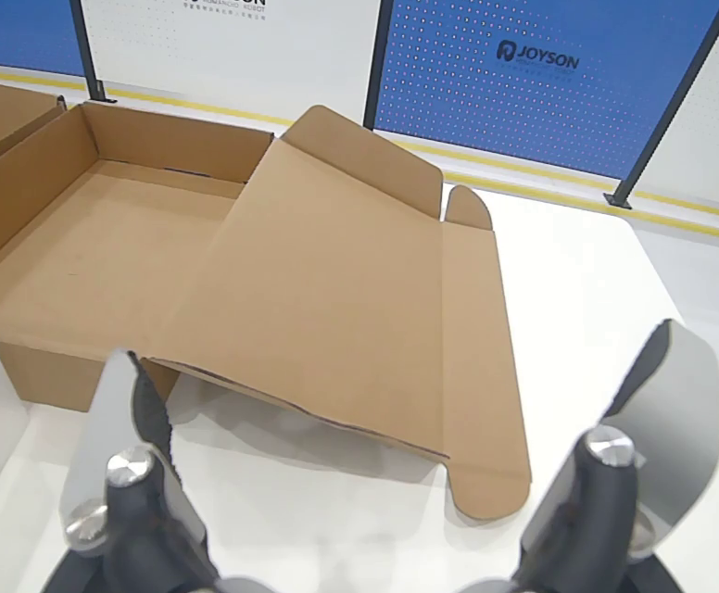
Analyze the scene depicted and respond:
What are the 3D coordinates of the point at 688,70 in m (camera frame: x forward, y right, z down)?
(2.026, 1.547, -1.065)

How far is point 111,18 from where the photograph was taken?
2249 mm

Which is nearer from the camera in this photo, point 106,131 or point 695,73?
point 106,131

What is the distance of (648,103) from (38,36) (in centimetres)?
313.8

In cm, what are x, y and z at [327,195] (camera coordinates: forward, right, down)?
(44.9, -3.1, -10.0)

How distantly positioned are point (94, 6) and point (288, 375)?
2748 mm

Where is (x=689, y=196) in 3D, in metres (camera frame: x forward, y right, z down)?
(2.410, 1.853, -0.563)

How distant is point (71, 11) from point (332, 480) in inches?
113.05

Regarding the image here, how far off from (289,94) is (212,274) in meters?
2.372

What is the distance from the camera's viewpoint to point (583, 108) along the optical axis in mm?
2228

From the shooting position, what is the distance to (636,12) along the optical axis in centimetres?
192.5

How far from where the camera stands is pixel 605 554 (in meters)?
0.064

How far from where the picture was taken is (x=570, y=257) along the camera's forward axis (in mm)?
513

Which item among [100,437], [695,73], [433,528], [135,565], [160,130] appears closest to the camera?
[135,565]

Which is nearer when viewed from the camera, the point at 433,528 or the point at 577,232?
the point at 433,528

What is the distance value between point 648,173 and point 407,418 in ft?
8.810

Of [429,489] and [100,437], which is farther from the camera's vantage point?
[429,489]

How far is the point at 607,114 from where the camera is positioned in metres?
2.225

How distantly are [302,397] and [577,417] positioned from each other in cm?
23.0

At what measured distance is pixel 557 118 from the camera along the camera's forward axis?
228.3 centimetres

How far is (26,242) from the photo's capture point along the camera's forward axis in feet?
1.346

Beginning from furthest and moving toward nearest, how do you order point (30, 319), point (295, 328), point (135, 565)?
point (30, 319)
point (295, 328)
point (135, 565)

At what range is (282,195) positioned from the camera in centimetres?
41.6
